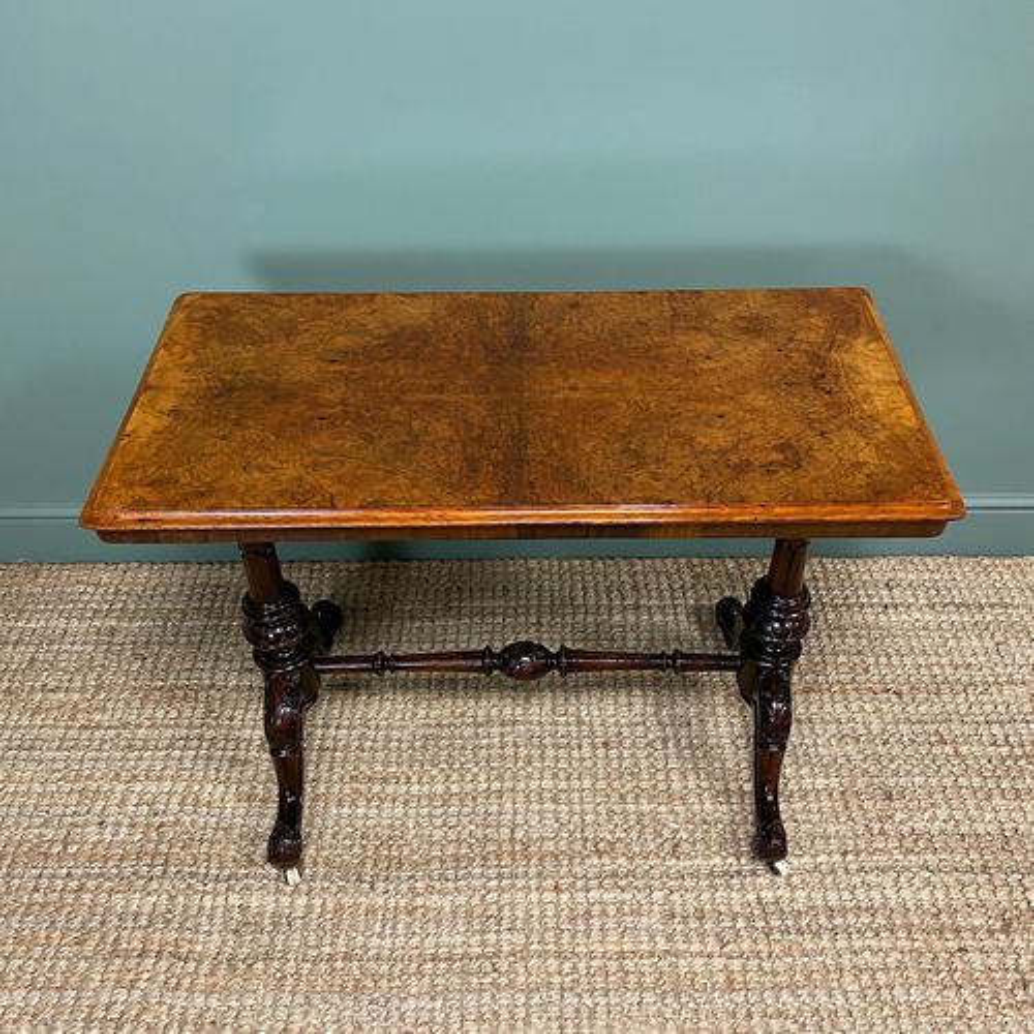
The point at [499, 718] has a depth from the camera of 9.4 ft.
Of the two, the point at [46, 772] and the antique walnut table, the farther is the point at [46, 772].
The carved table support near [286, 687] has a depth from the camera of 8.6 ft.
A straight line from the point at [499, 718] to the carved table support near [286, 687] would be 1.3 ft long.
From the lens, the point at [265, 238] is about 9.1 ft away.
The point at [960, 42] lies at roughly 8.4 ft from the camera.
